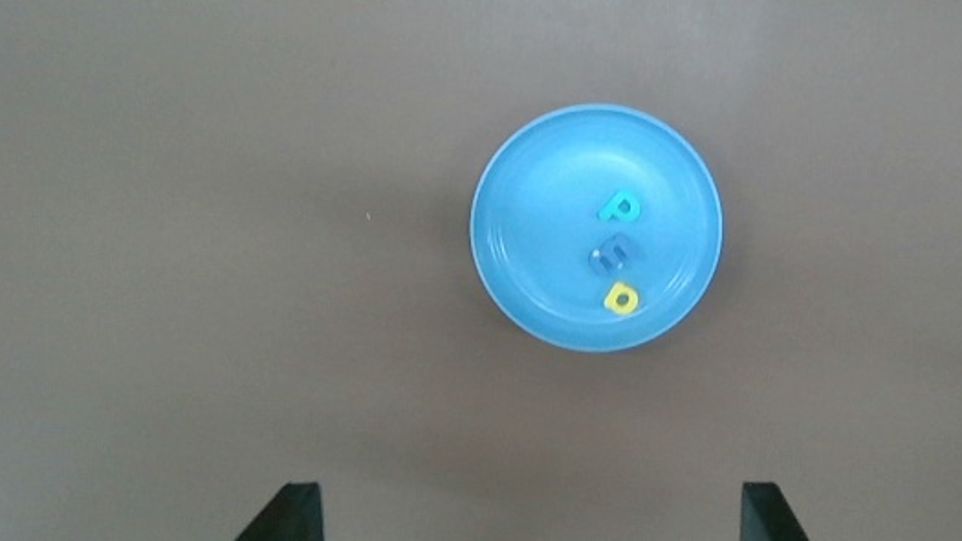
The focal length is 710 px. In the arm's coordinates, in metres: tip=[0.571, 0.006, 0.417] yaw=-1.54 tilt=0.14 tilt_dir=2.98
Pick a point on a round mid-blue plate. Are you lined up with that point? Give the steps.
Round mid-blue plate: pixel (596, 208)
Going straight down, the gripper lands at: (580, 190)
Gap right in the image ≈ 0.013 m
Gap up in the image ≈ -0.014 m
Image right, in the arm's axes = (cos(yaw), sin(yaw)) = (cos(-1.54), sin(-1.54)) = (0.031, -1.000)
Image up, in the arm's axes = (-sin(yaw), cos(yaw)) = (1.000, 0.031)
Move = gap right × image right + gap up × image up = 0.013 × (0.031, -1.000) + (-0.014) × (1.000, 0.031) = (-0.014, -0.013) m
Target = tip + move = (0.571, 0.006) + (-0.014, -0.013) = (0.557, -0.007) m
Distance to move = √((-0.014)² + (-0.013)²) = 0.019 m
Lined up (within 0.02 m)? 0.019 < 0.02, so yes
